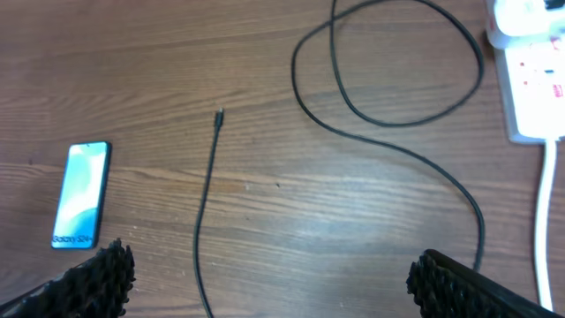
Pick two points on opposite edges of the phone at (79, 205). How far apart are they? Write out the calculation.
True span ≈ 15.7 cm
Opposite edges: (73, 248), (90, 142)
Apparent span = √((90 - 73)² + (248 - 142)²) = 107 px
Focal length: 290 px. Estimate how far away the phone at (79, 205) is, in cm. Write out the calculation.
Depth = focal length · true span / apparent span = 290 · 15.7 / 107 = 42.6 cm
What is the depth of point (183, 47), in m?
0.46
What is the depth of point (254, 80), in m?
0.41
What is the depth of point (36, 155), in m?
0.47
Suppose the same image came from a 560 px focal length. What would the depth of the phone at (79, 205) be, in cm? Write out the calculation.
Depth = focal length · true span / apparent span = 560 · 15.7 / 107 = 82.2 cm
